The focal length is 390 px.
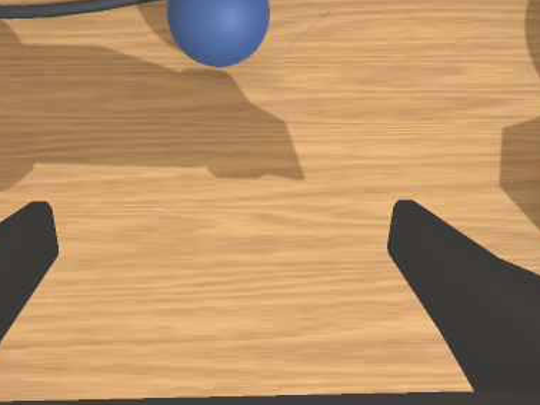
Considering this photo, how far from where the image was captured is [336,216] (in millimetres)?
144

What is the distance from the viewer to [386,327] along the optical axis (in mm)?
140

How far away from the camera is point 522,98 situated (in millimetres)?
156

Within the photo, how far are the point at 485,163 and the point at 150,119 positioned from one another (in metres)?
0.126

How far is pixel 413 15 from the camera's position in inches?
6.27

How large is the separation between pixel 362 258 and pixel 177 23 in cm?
10.2

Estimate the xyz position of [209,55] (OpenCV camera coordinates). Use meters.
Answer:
(-0.021, -0.050, 0.128)

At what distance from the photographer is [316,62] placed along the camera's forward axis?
153 mm

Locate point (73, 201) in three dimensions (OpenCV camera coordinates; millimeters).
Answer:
(-72, -1, 139)

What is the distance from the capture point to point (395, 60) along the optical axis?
15.5 centimetres

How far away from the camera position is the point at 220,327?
13.6 cm

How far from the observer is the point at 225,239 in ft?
0.461
